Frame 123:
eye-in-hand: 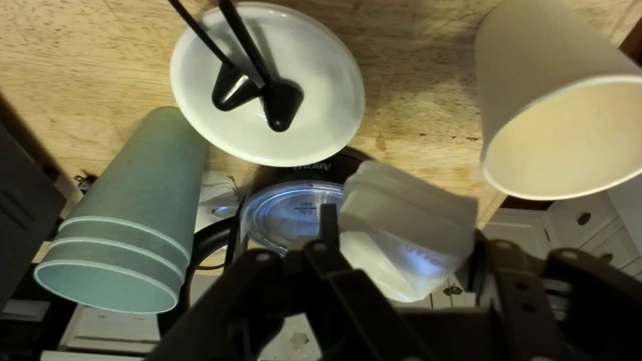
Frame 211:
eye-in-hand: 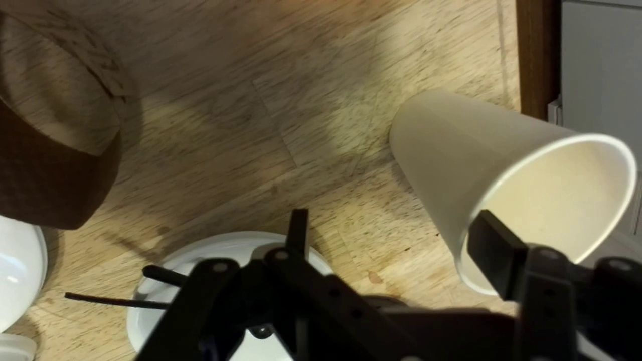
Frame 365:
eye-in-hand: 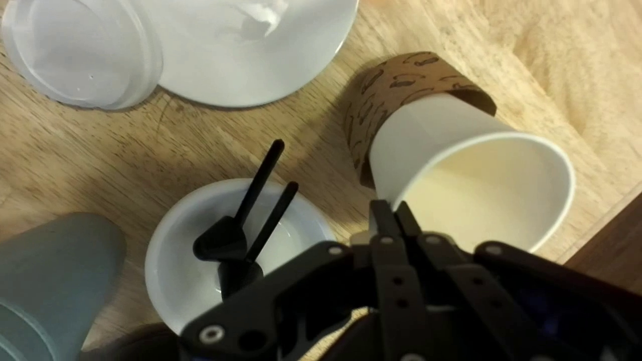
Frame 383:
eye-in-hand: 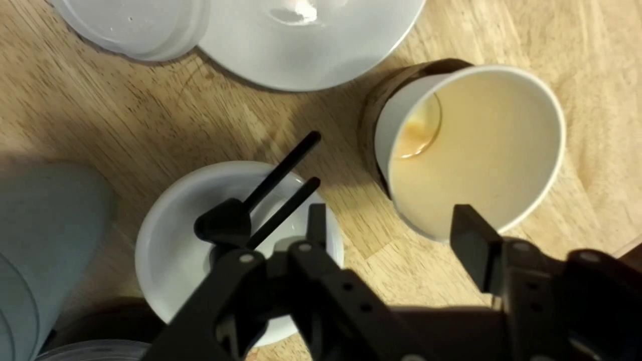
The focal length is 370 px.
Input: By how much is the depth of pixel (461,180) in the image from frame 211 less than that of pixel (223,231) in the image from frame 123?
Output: 0.21 meters
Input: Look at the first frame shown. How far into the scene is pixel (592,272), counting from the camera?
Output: about 0.11 meters
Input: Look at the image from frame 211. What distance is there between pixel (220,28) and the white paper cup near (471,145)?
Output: about 0.14 meters
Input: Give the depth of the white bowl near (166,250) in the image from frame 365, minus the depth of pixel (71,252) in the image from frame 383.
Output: 0.07 meters
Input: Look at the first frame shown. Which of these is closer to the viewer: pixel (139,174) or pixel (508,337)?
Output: pixel (508,337)
